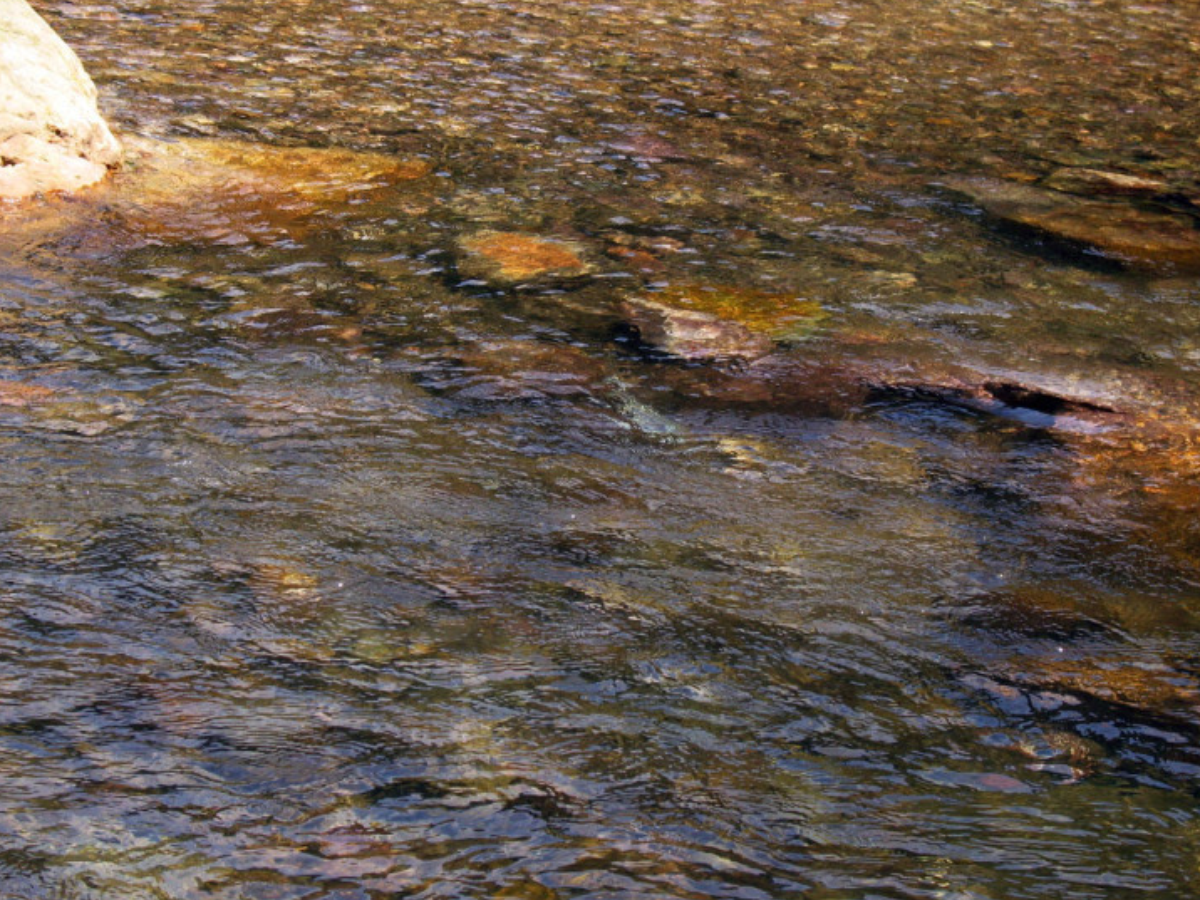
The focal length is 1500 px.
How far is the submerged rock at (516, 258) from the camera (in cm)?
444.1
